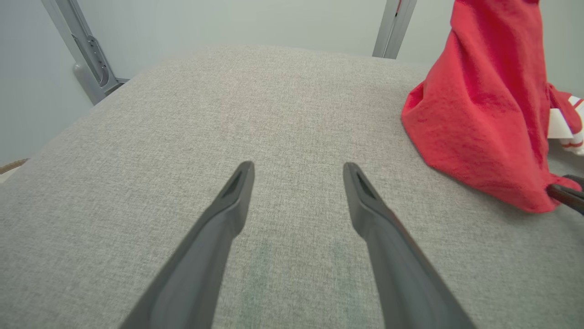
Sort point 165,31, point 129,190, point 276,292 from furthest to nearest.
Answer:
point 165,31 > point 129,190 > point 276,292

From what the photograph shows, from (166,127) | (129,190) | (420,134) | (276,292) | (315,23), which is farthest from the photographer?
(315,23)

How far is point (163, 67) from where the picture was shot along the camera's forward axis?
1.084 feet

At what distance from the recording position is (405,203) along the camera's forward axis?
16.6 centimetres

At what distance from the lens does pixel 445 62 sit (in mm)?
184

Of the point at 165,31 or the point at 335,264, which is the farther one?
the point at 165,31

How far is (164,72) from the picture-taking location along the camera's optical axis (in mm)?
316

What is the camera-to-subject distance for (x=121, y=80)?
34.46 inches

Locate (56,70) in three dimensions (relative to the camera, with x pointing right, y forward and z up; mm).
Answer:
(-589, 522, 209)

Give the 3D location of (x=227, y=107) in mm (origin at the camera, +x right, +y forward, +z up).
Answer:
(-70, 242, 52)

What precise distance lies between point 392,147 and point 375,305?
13.0cm

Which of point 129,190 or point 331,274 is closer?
point 331,274

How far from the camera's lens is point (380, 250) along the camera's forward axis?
0.222 feet

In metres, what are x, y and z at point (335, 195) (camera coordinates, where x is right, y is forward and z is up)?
(0.032, 0.168, -0.031)

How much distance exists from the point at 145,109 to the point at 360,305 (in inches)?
10.67

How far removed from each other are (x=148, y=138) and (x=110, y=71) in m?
0.921

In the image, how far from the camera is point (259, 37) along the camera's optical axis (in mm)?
691

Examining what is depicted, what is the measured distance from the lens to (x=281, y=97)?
257 mm

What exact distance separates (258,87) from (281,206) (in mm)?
166

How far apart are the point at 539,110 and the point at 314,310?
0.722ft

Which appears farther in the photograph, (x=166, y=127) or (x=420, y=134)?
(x=166, y=127)

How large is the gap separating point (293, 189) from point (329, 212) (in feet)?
0.105

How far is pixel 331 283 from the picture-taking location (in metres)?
0.132
